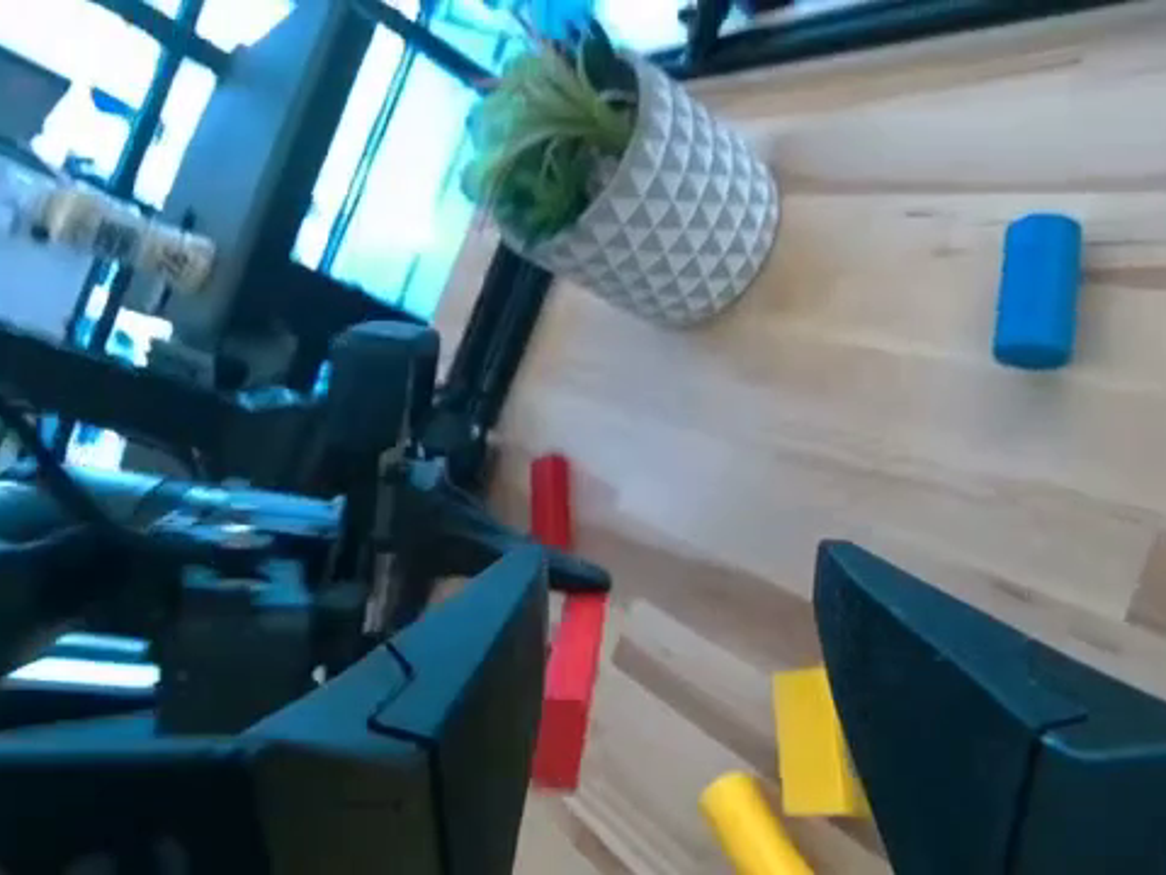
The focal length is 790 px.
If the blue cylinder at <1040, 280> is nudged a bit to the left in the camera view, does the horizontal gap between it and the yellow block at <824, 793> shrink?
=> yes
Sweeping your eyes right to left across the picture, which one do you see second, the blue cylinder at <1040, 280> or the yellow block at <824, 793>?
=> the yellow block
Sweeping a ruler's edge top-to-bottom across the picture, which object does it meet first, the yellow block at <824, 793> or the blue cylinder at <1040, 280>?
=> the blue cylinder
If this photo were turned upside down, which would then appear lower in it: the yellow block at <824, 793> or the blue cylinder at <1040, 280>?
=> the blue cylinder
